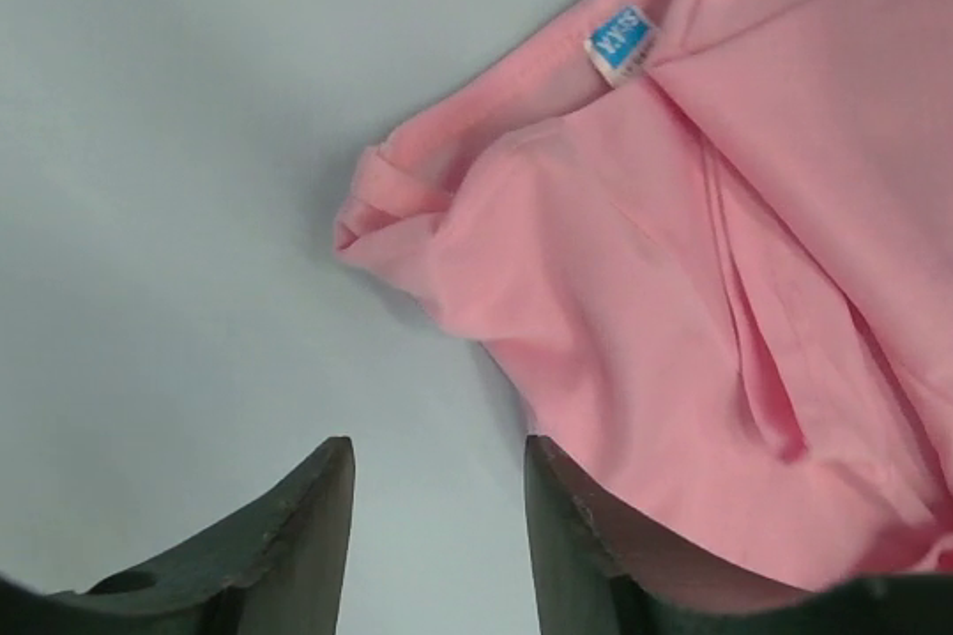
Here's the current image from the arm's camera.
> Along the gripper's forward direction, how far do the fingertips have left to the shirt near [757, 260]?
Approx. 10.8 cm
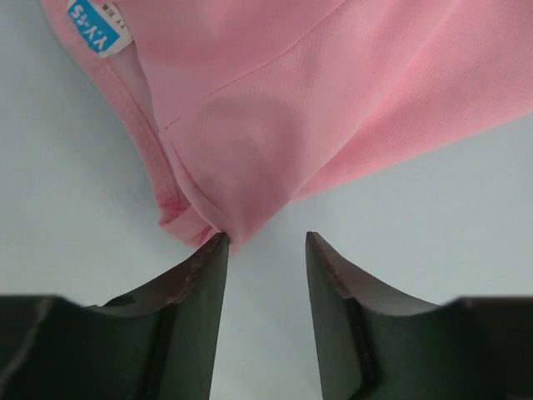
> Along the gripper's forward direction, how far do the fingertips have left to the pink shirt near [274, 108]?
Approx. 3.7 cm
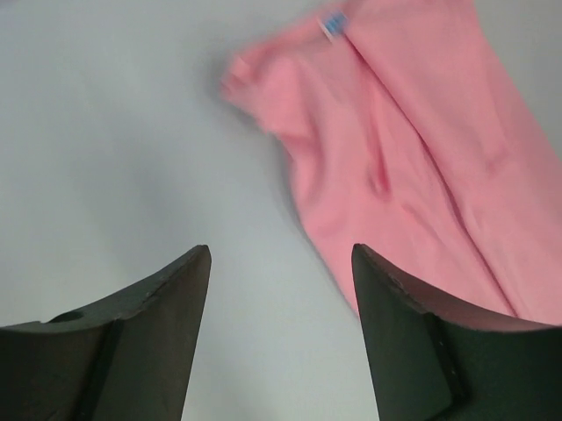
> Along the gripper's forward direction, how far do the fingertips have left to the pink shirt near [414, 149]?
Approx. 15.4 cm
